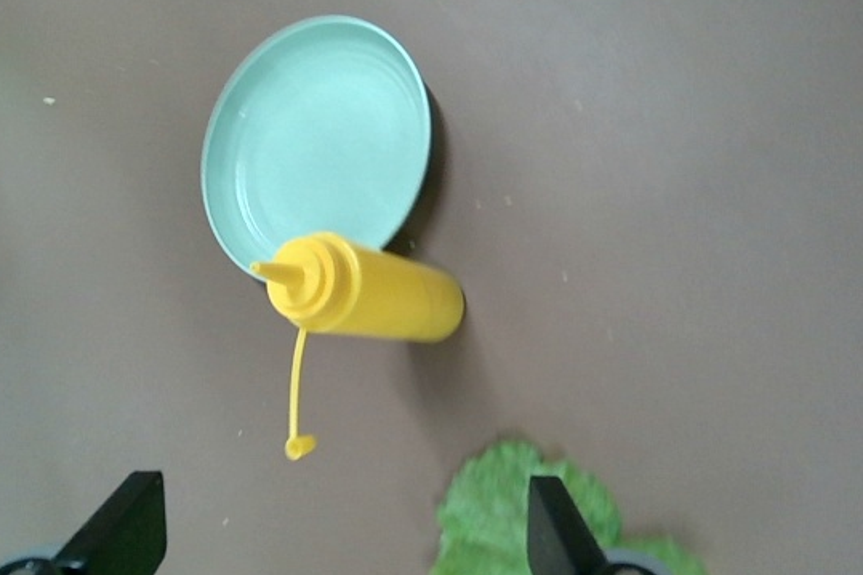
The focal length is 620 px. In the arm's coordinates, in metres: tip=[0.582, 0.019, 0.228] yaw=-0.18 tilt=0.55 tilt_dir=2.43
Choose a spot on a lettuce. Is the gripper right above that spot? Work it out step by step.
Lettuce: pixel (509, 550)
Where the gripper would land: (554, 414)
Gap right in the image ≈ -0.026 m
Gap up in the image ≈ -0.075 m
Image right, in the arm's axes = (cos(yaw), sin(yaw)) = (cos(-0.18), sin(-0.18)) = (0.984, -0.179)
Image up, in the arm's axes = (-sin(yaw), cos(yaw)) = (0.179, 0.984)
Move = gap right × image right + gap up × image up = -0.026 × (0.984, -0.179) + (-0.075) × (0.179, 0.984) = (-0.039, -0.069) m
Goal = tip + move = (0.582, 0.019) + (-0.039, -0.069) = (0.543, -0.050) m
Distance to move = √((-0.039)² + (-0.069)²) = 0.079 m
Lined up (within 0.02 m)? 0.079 ≥ 0.02, so no
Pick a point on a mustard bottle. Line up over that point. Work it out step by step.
Mustard bottle: pixel (373, 290)
Where the gripper would land: (554, 414)
Gap right in the image ≈ -0.055 m
Gap up in the image ≈ 0.066 m
Image right, in the arm's axes = (cos(yaw), sin(yaw)) = (cos(-0.18), sin(-0.18)) = (0.984, -0.179)
Image up, in the arm's axes = (-sin(yaw), cos(yaw)) = (0.179, 0.984)
Move = gap right × image right + gap up × image up = -0.055 × (0.984, -0.179) + 0.066 × (0.179, 0.984) = (-0.042, 0.075) m
Goal = tip + move = (0.582, 0.019) + (-0.042, 0.075) = (0.540, 0.094) m
Distance to move = √((-0.042)² + 0.075²) = 0.086 m
Lined up to begin with (within 0.02 m)? 0.086 ≥ 0.02, so no
